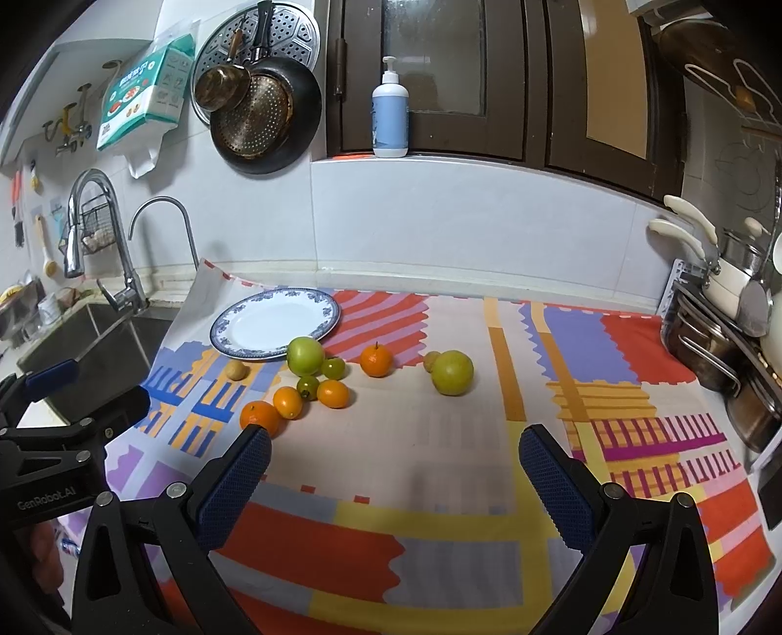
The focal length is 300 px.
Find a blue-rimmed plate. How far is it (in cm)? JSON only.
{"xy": [256, 329], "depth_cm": 44.9}
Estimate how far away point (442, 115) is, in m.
0.421
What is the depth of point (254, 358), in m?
0.370
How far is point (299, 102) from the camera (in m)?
0.346
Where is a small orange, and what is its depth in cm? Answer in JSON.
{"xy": [376, 360], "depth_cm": 35.2}
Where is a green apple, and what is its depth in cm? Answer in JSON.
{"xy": [305, 351], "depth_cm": 34.3}
